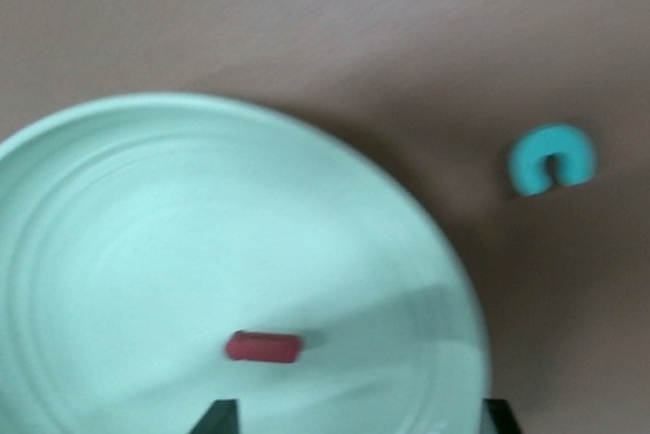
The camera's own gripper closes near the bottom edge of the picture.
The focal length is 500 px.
How far do the fingertips need to slide left or right to match up with the round pale mint-green plate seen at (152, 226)?
Options: left 7.7 cm | right 7.7 cm
left 7.7 cm

Would moving the gripper 0.9 cm in its pointing direction leave it still before the round pale mint-green plate?
Options: No | Yes
Yes

Is moving up or moving down in the wrist cam view what aims the gripper at the round pale mint-green plate?
Options: down | up
up

